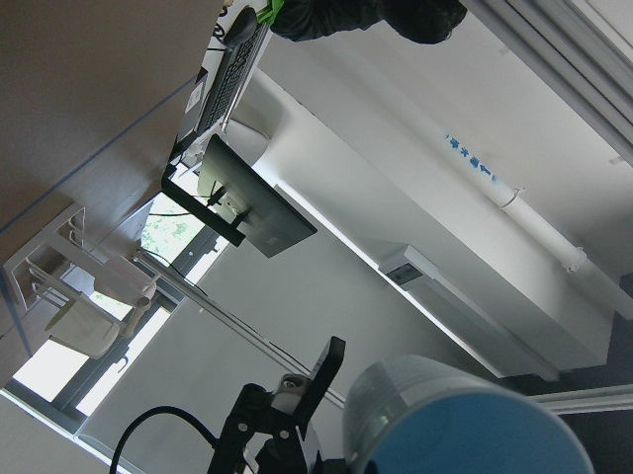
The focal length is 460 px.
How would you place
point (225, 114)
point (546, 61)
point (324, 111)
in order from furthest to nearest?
point (324, 111) → point (225, 114) → point (546, 61)

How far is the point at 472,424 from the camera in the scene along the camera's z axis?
21.9 cm

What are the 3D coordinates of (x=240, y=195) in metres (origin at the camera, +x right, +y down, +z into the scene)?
(-0.191, -0.112, 1.152)

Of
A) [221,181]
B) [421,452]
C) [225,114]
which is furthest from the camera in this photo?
[225,114]

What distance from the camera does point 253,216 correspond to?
47.66 inches

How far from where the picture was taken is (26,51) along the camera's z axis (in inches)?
13.86

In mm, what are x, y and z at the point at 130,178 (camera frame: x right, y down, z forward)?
(-335, -110, 824)

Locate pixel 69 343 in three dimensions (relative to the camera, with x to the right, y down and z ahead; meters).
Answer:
(-0.371, 0.155, 0.689)

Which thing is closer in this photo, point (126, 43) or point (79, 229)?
point (126, 43)

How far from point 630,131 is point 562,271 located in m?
2.578

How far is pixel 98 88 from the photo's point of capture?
494 mm

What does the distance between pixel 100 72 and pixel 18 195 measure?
0.540ft

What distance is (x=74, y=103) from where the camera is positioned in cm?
47.0

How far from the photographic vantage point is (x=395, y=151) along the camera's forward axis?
98.90 inches

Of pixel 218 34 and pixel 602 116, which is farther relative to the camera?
pixel 218 34

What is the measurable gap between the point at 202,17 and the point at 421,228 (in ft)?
7.024

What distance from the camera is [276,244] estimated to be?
1.301 meters

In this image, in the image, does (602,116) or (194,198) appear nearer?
(602,116)

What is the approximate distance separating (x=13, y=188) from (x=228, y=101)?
1.088 metres

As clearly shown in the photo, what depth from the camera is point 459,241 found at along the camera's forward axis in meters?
2.521

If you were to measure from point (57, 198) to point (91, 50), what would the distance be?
253 millimetres

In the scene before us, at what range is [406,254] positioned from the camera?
270.7 cm

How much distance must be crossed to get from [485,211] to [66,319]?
2.399 metres
